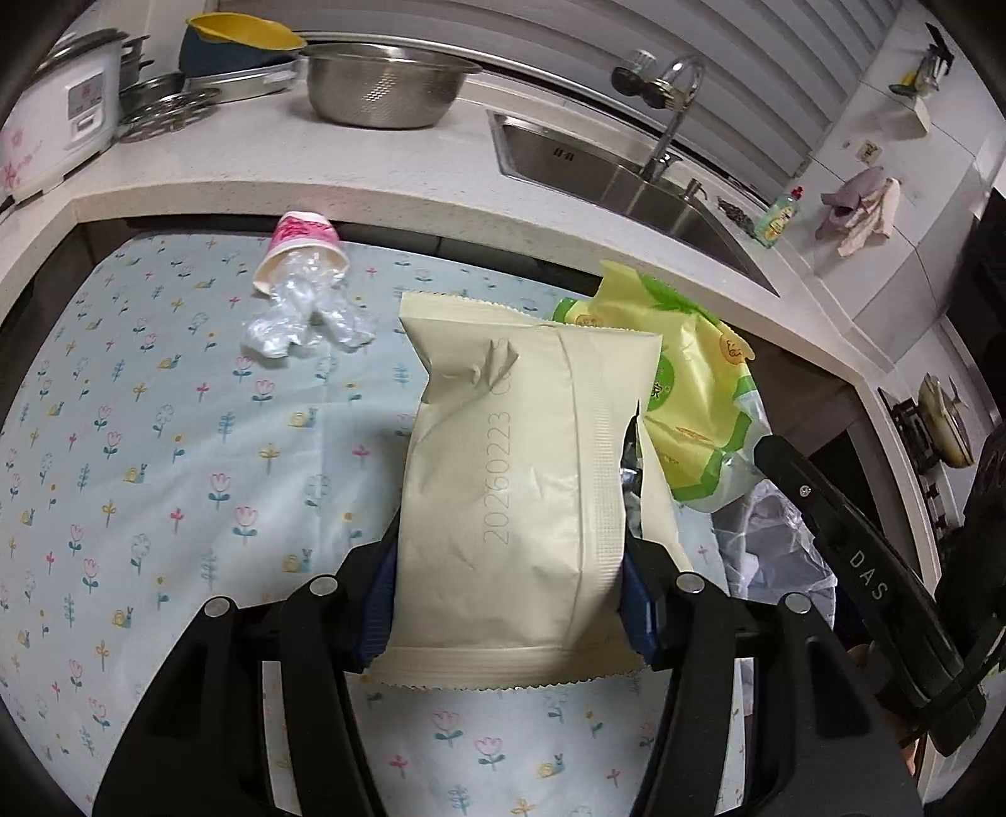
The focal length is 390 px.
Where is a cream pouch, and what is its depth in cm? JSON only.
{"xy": [511, 537], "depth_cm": 8.7}
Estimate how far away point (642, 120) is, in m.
0.73
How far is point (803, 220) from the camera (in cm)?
80.6
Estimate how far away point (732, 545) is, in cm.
28.8
